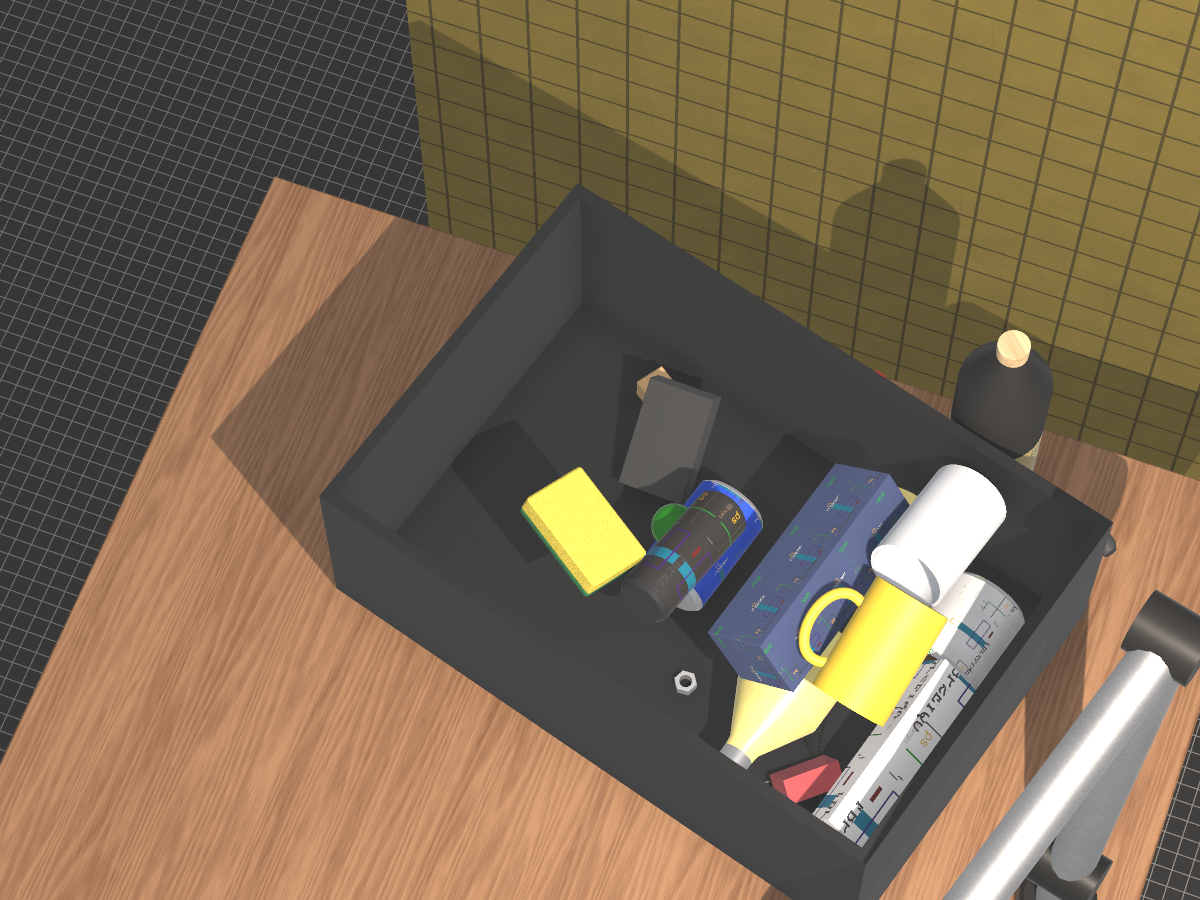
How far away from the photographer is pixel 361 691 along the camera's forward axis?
11.164 feet

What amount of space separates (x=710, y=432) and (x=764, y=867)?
438 mm

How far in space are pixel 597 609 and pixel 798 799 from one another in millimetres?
281

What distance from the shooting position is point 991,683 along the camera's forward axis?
3.168 metres

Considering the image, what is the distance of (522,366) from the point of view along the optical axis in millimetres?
3520

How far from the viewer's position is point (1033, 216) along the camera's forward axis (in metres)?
3.891

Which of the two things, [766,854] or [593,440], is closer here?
[766,854]

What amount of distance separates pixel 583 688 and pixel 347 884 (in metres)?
0.314

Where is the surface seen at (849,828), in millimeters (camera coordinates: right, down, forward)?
(224, 341, 3211)

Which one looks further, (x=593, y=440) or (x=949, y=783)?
(x=593, y=440)

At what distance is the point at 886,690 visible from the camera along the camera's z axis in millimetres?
3187

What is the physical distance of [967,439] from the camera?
3.268m

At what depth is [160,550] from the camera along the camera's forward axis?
346.5cm

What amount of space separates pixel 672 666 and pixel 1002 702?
329 mm

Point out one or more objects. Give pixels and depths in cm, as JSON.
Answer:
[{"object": "can", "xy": [683, 556], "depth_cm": 328.3}, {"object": "nut", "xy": [688, 677], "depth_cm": 339.8}]

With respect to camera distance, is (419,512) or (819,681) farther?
(419,512)

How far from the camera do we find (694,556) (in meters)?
3.287

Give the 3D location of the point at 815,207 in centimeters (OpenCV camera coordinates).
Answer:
(24.5, -27.5, 405.0)
